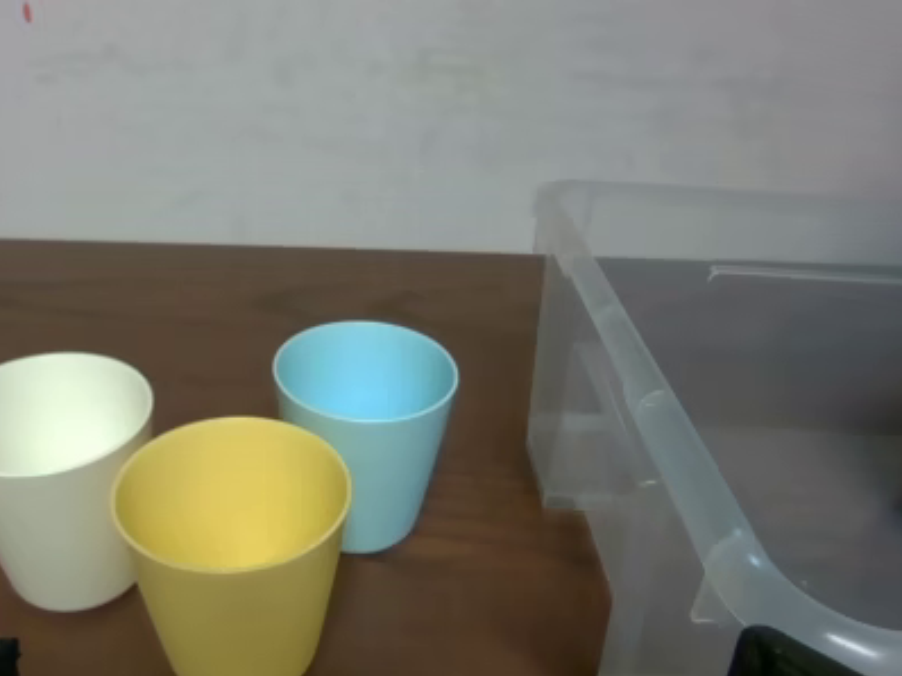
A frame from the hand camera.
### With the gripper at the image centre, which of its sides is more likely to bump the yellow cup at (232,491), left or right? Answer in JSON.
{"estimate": "left"}

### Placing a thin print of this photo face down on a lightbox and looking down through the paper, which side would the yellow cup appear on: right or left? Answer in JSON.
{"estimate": "right"}

